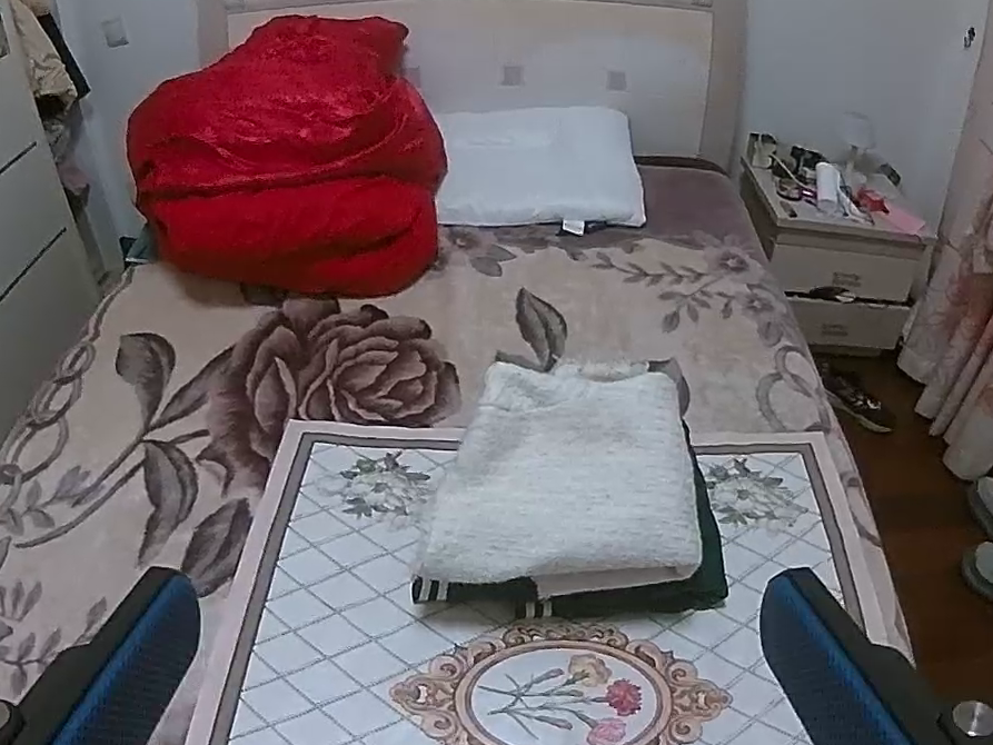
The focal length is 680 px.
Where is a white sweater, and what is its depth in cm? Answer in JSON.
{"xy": [567, 476], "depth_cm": 70.2}
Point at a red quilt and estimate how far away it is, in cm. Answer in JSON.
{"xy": [284, 165], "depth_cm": 110.2}
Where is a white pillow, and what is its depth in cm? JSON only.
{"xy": [545, 165], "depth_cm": 146.6}
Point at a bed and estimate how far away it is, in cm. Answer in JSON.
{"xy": [272, 331], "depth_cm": 116.8}
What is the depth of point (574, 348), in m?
1.12
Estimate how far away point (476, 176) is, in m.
1.46
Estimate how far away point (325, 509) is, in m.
0.88
